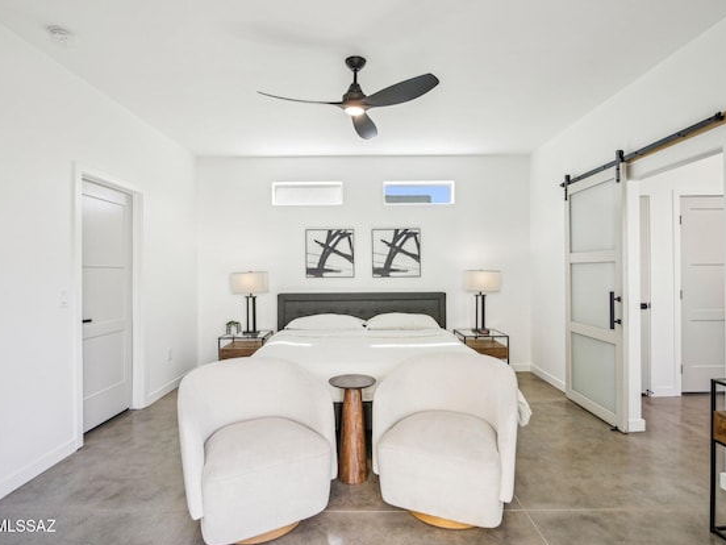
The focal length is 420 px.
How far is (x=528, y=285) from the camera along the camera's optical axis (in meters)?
5.34

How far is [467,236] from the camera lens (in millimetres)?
5326

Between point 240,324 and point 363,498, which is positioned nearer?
point 363,498

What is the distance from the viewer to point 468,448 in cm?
211

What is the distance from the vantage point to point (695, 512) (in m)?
2.28

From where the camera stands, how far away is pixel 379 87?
3325 mm

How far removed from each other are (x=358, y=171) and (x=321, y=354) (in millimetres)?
2742

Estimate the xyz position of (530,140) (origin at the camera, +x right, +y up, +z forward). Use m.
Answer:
(1.90, 1.50, 4.71)

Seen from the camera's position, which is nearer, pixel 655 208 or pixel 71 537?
pixel 71 537

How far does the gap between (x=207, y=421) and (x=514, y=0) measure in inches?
112

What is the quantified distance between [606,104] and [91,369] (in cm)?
496

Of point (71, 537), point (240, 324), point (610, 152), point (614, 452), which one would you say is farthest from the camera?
point (240, 324)

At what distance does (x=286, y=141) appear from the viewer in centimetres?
463

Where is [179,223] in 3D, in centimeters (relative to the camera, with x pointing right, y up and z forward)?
(-212, 57, 481)

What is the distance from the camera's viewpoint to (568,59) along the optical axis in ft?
9.59

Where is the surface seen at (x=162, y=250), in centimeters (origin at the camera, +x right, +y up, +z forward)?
(-213, 23, 441)

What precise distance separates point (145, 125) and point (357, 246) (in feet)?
8.64

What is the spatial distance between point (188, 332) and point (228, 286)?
72cm

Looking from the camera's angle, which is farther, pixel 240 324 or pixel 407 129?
pixel 240 324

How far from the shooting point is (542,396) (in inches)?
171

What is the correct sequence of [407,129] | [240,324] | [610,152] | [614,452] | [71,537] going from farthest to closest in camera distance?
[240,324] → [407,129] → [610,152] → [614,452] → [71,537]

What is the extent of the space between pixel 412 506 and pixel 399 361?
1.18m

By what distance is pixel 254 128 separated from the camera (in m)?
4.19
